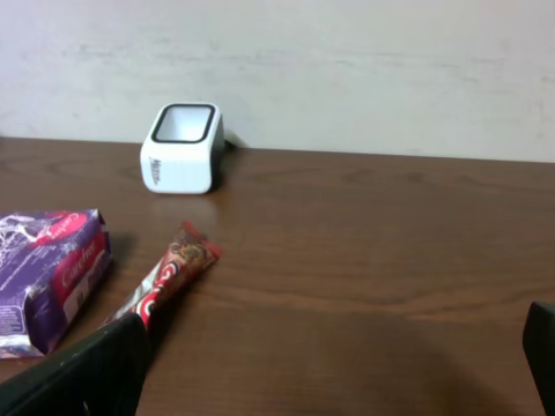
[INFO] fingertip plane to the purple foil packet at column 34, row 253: 6.9 in
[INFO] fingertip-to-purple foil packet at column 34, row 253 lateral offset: left: 9.0 in
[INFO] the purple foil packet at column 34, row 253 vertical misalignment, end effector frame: down: 3.2 in
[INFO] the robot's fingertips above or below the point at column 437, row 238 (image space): below
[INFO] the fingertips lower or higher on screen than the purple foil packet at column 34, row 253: lower
